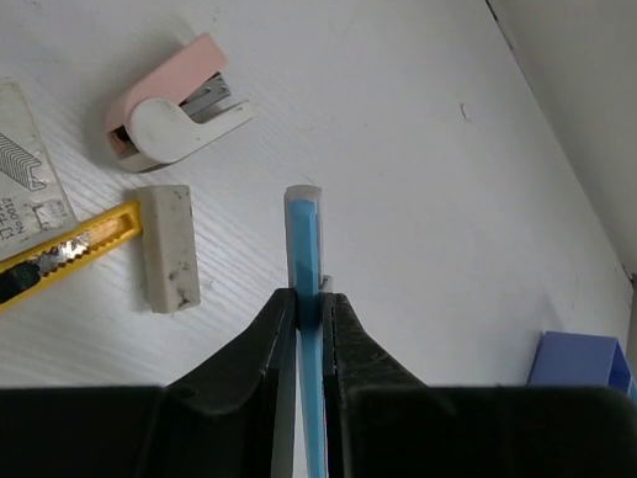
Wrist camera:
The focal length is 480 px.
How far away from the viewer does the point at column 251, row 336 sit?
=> Looks like 104 mm.
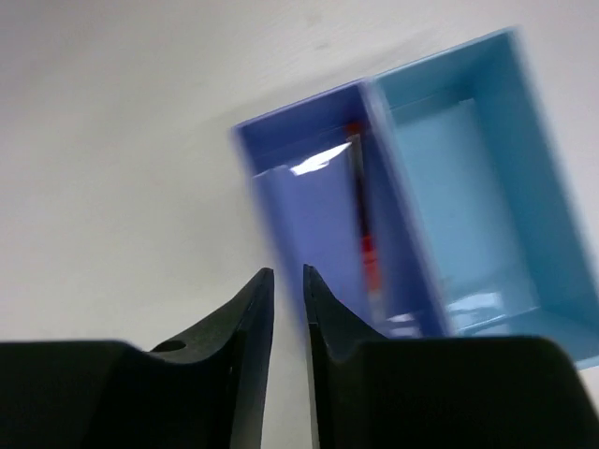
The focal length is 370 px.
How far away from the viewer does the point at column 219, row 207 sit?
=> Looks like 266 mm.
